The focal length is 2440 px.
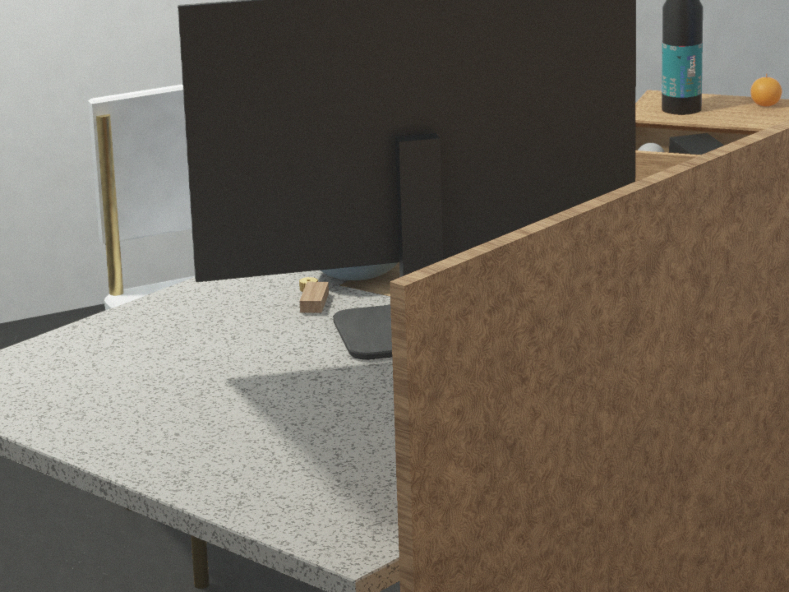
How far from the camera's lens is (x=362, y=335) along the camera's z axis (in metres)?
3.29

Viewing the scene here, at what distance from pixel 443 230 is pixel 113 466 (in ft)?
1.97

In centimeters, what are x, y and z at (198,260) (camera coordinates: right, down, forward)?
(-25.9, -4.7, 322.2)

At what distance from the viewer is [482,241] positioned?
3294 mm

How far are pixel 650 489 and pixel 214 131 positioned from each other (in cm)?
75.6

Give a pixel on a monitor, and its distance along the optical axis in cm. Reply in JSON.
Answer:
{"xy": [396, 130], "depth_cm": 321.5}

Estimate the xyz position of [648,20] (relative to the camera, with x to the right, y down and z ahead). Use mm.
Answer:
(666, -722, 6413)

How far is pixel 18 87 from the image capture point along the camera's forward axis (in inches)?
224.89

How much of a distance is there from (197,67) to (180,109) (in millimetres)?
1550

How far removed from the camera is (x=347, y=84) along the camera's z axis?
3.18 m

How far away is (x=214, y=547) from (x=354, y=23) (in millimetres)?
1803

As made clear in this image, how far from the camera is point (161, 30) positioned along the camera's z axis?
582.4 cm

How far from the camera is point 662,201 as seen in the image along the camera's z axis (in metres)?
2.75

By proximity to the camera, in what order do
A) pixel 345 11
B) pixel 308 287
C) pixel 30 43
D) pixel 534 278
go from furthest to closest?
1. pixel 30 43
2. pixel 308 287
3. pixel 345 11
4. pixel 534 278

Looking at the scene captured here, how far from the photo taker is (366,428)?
3025 mm

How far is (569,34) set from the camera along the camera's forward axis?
10.555ft

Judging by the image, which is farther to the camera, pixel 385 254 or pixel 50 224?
pixel 50 224

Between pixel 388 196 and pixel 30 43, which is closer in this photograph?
pixel 388 196
